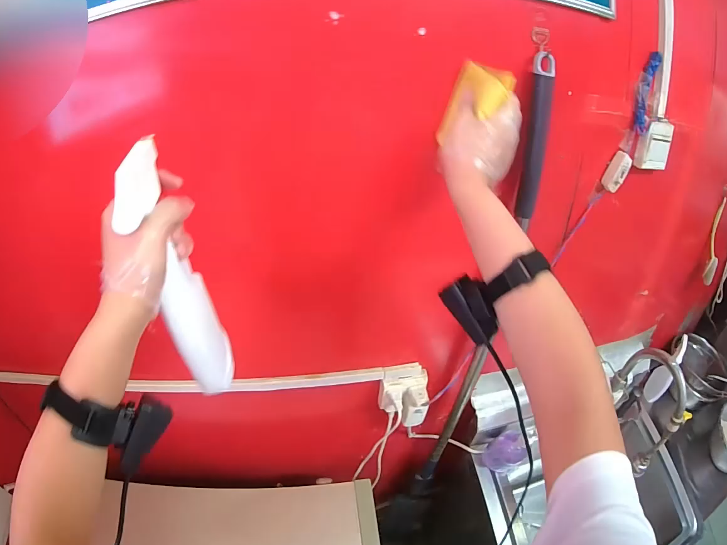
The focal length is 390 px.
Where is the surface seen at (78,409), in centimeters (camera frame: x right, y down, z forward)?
(-19.5, 10.4, 20.6)

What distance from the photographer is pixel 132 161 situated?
0.233m

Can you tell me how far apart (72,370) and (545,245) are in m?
0.631

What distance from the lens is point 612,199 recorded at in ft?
1.828

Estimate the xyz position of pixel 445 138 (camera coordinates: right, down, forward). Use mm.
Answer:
(89, -135, 378)

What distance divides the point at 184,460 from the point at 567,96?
1.121 m

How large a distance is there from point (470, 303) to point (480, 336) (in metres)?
0.038

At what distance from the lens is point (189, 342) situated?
31.8cm

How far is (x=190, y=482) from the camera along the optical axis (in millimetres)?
857

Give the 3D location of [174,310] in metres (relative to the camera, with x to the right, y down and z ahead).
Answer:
(-0.156, 0.034, 0.294)

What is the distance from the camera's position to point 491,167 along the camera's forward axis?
36.1 cm

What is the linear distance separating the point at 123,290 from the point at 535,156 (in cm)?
48.6

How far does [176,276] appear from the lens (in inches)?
11.27

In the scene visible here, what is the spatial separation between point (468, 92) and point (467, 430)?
2.348 ft

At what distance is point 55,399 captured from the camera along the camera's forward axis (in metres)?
0.201

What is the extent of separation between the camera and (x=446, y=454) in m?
0.842

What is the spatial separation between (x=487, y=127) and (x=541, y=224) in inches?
10.23

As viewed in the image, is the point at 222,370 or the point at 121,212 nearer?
the point at 121,212

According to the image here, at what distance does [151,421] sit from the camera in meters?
0.261
